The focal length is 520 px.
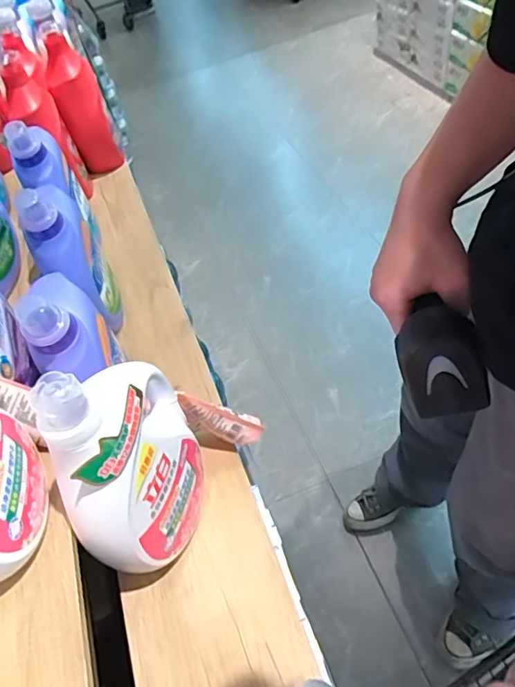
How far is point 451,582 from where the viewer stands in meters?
1.319

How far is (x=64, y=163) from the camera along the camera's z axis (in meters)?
1.083

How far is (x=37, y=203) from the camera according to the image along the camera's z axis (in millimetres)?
775

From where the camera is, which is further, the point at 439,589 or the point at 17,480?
the point at 439,589

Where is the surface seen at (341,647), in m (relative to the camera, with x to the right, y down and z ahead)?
(0.203, 0.733, 1.250)

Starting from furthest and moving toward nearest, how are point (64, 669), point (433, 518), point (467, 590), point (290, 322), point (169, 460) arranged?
point (290, 322)
point (433, 518)
point (467, 590)
point (169, 460)
point (64, 669)

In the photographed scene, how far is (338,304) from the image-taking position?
81.67 inches

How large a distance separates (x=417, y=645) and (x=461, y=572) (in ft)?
0.675

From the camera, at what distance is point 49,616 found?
0.535 meters

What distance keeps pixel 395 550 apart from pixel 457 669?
0.956 feet

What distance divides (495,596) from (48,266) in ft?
3.853

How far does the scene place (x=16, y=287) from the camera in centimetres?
90.2

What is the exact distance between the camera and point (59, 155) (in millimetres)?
1060

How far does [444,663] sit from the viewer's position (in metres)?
1.199

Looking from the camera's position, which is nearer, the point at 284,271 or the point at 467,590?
the point at 467,590

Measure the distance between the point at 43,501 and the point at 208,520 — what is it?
228 mm

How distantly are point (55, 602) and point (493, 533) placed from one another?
57.5 centimetres

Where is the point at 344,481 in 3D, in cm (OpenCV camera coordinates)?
(25.9, 41.2, 154.9)

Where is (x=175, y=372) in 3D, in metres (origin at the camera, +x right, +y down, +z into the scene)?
(-0.144, 0.050, 0.912)

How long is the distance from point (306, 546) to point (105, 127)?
4.123 feet

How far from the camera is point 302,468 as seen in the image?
62.87 inches

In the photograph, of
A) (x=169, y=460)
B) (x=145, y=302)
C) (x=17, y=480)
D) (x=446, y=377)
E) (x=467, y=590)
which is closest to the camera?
(x=446, y=377)

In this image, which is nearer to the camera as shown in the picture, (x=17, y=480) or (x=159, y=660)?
(x=17, y=480)
